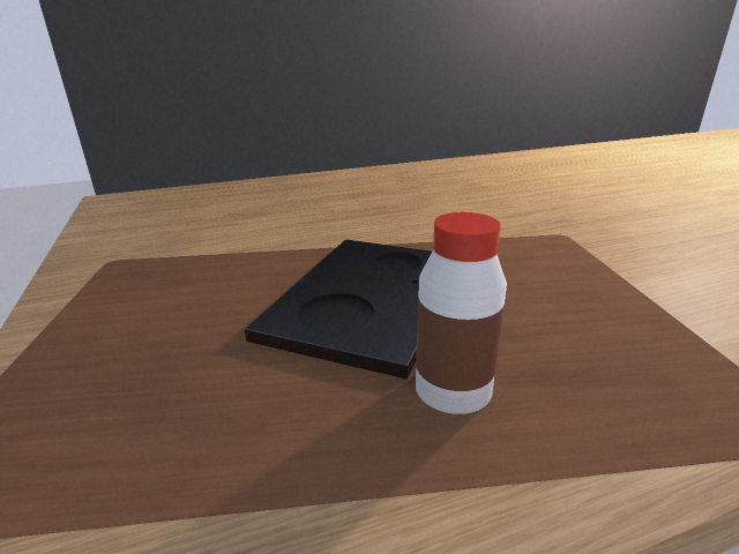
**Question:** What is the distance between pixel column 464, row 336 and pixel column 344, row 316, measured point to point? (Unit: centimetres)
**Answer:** 11.4 cm

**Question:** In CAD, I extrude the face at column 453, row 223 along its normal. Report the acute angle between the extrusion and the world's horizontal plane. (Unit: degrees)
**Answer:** 90°

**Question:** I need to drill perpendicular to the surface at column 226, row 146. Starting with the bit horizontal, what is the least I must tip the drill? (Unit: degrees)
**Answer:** 0°

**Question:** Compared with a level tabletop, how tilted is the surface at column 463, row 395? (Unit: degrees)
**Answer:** 89°

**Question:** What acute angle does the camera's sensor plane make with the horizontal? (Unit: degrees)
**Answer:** 63°

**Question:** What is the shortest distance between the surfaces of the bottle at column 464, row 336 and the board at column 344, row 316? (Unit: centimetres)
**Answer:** 0.5 cm

